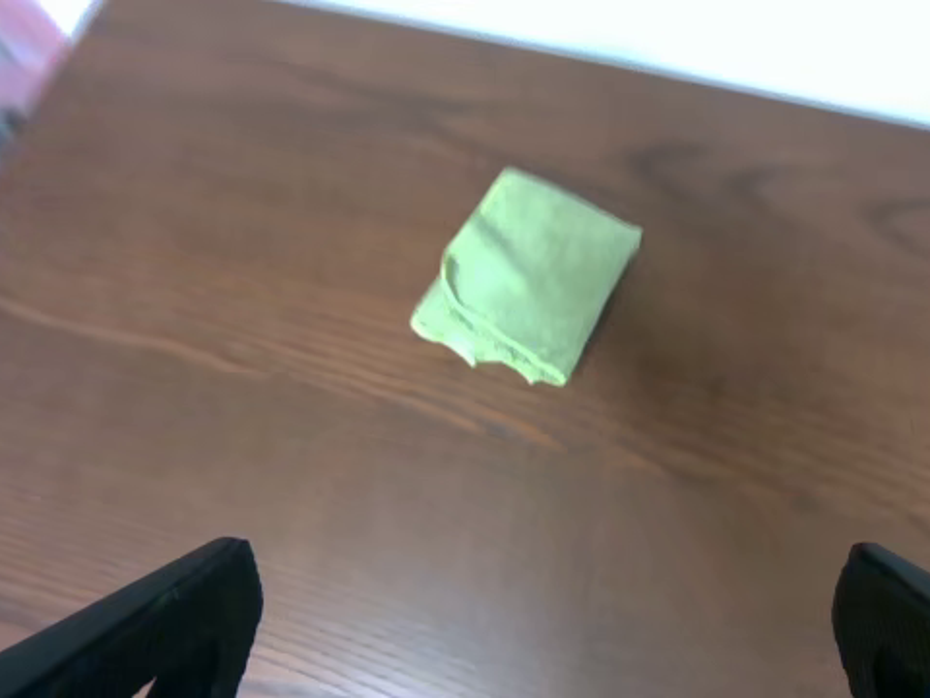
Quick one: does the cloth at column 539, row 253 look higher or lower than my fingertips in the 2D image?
higher
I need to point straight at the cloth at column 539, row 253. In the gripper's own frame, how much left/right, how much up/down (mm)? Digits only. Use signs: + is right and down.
-2, 65
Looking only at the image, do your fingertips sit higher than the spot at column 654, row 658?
yes
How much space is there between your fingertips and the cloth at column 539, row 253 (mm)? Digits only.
372
